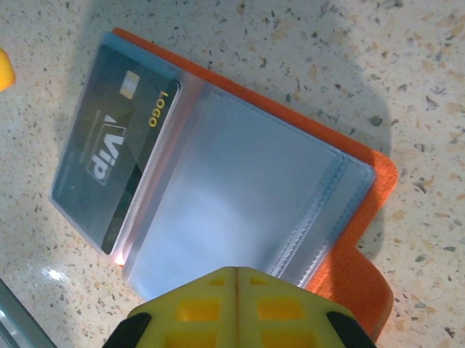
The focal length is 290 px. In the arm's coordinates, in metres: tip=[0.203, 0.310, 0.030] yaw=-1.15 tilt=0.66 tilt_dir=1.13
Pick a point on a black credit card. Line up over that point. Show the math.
Black credit card: at (128, 98)
Going straight down, the gripper lands at: (261, 266)
Gap right in the picture: about -0.056 m
Gap up in the picture: about 0.070 m
Picture right, in the arm's axes = (cos(yaw), sin(yaw)) = (cos(-1.15), sin(-1.15)) = (0.408, -0.913)
Picture up, in the arm's axes = (-sin(yaw), cos(yaw)) = (0.913, 0.408)
Move = gap right * picture right + gap up * picture up = -0.056 * (0.408, -0.913) + 0.070 * (0.913, 0.408) = (0.041, 0.080) m
New position = tip + move = (0.203, 0.310) + (0.041, 0.080) = (0.244, 0.390) m
Distance to move = sqrt(0.041^2 + 0.080^2) = 0.090 m
Lined up to begin with (within 0.02 m)? 0.090 >= 0.02, so no
